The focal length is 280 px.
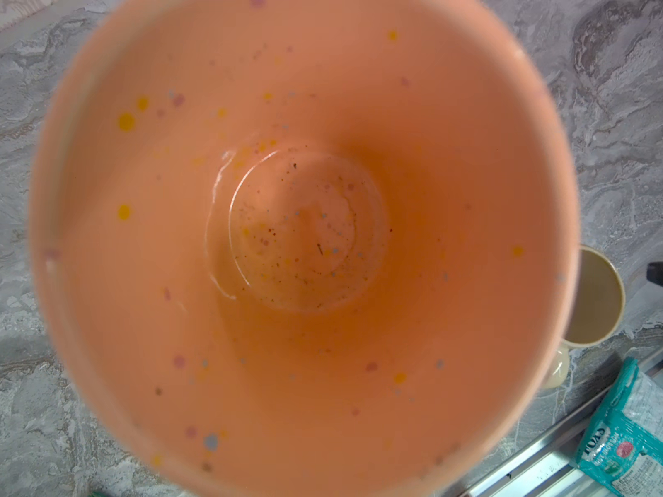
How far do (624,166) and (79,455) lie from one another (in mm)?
729

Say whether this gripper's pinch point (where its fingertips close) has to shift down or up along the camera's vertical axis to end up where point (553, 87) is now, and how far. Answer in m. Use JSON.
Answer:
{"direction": "up", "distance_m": 0.244}

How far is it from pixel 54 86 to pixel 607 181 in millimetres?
693

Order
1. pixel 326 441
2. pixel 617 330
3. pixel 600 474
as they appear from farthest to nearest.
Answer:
pixel 617 330, pixel 600 474, pixel 326 441

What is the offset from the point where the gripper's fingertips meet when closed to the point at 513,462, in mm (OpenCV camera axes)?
(220, 186, 253)

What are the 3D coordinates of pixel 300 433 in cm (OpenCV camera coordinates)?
(-0.7, 3.9, 6.4)

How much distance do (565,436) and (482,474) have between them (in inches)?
4.29

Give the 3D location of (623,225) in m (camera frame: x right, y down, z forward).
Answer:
(0.365, -0.027, 0.377)

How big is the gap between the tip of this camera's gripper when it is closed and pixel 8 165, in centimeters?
44.9

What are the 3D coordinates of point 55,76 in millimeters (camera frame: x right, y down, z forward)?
(-334, -194, 310)

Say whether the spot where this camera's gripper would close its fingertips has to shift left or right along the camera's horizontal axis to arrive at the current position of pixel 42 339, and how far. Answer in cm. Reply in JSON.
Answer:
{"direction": "left", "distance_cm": 32.1}

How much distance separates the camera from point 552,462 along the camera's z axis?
353 mm

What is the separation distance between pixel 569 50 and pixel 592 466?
471 mm

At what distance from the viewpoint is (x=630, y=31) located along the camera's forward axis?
39.2 cm

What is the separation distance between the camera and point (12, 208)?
11.73 inches

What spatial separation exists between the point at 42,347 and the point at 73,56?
32.4 centimetres

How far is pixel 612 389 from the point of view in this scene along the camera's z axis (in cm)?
34.6

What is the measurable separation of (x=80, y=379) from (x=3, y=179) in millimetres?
440

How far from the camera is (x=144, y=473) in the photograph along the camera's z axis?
30.2cm

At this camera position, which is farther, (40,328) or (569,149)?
(569,149)

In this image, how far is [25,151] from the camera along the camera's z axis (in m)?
0.302

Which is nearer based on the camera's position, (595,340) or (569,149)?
(595,340)

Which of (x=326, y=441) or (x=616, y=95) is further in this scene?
(x=616, y=95)

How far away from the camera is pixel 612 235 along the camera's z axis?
0.375 metres

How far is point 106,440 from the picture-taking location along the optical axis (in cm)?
29.8

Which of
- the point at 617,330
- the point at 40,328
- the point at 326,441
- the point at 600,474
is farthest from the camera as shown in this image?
the point at 617,330

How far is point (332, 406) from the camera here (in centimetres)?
6.9
